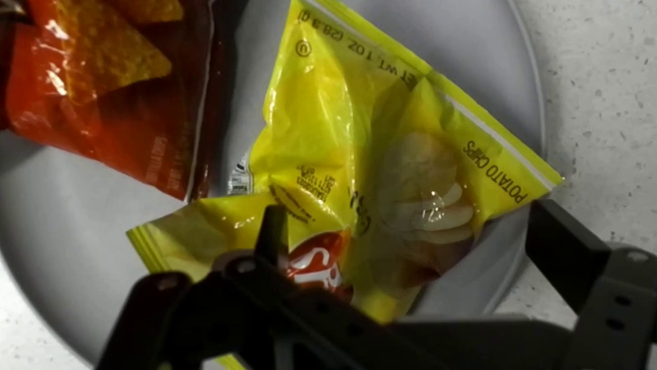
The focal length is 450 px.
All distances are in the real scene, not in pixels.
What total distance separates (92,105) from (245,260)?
10.3 centimetres

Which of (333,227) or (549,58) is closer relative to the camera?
(333,227)

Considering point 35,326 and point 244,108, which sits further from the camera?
point 35,326

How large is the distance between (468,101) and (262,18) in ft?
0.34

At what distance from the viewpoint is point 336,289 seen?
0.539ft

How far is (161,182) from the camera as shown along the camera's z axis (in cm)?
19.6

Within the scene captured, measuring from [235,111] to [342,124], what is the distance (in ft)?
0.23

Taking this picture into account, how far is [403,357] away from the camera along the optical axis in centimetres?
7.6

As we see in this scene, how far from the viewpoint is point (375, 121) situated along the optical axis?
0.536 feet

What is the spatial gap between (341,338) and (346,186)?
93 mm

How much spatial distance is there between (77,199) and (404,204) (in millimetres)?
164

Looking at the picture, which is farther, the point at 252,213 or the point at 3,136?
the point at 3,136

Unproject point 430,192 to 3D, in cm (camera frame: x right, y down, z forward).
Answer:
(4.3, 0.3, 18.9)

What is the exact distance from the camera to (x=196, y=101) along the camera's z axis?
0.19 meters

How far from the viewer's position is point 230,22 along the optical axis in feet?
0.69

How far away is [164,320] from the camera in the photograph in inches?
3.66

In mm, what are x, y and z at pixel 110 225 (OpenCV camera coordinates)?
(-110, 20, 226)

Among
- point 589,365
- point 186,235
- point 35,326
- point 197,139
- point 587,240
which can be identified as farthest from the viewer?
point 35,326

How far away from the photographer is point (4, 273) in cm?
23.6

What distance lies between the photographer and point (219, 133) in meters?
0.21

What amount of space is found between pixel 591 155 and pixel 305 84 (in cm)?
13.8

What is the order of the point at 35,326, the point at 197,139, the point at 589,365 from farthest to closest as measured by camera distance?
the point at 35,326
the point at 197,139
the point at 589,365

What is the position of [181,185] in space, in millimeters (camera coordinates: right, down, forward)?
(-66, 0, 198)
